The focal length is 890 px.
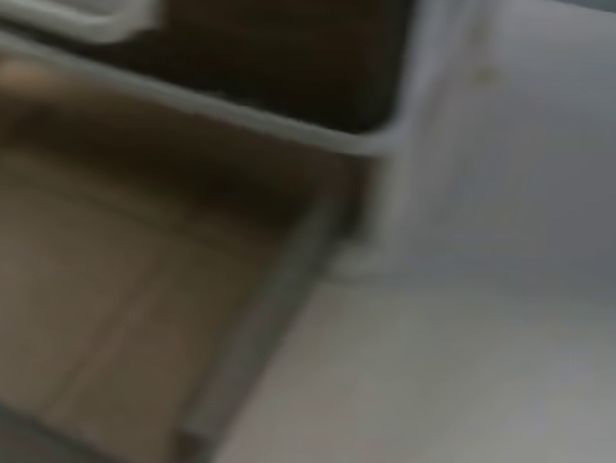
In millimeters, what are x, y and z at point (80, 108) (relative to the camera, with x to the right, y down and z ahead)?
(-136, -74, 529)

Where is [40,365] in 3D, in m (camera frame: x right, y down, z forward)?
(-0.127, 0.064, 0.422)

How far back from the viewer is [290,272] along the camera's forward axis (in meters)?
0.38

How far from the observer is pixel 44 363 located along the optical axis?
42.2cm

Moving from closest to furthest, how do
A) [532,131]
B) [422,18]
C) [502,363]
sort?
[422,18], [502,363], [532,131]

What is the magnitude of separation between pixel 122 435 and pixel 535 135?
0.30 m

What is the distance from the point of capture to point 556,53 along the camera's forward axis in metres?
0.59

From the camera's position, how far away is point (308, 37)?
38.0cm

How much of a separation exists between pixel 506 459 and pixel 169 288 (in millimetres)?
179

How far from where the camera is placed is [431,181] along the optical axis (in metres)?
0.51

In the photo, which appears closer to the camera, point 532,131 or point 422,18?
point 422,18

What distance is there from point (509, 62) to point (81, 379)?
1.099 ft

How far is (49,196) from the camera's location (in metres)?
0.49

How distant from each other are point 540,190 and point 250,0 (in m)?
0.21

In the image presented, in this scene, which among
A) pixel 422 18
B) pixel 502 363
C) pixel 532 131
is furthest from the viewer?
pixel 532 131

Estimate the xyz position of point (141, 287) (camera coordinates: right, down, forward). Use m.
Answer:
(-0.084, 0.028, 0.451)

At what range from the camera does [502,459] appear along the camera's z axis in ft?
1.33

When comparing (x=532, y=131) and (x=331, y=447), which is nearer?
(x=331, y=447)

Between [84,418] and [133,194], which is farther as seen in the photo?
[133,194]

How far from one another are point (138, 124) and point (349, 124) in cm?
17.3

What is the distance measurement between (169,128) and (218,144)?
32 mm

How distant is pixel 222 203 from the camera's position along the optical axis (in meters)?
0.49

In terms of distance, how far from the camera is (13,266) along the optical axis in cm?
45.7
